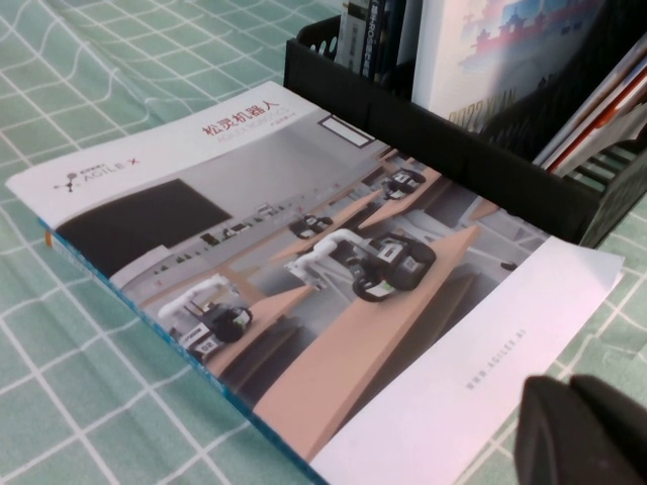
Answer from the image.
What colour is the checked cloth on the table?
The cloth is pale green with white lines.
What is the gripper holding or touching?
Nothing that can be seen.
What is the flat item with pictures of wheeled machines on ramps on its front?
It is an AgileX brochure or magazine.
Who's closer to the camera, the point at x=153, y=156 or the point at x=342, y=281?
The point at x=342, y=281
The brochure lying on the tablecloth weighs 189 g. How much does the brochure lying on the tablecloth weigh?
The brochure weighs 189 g.
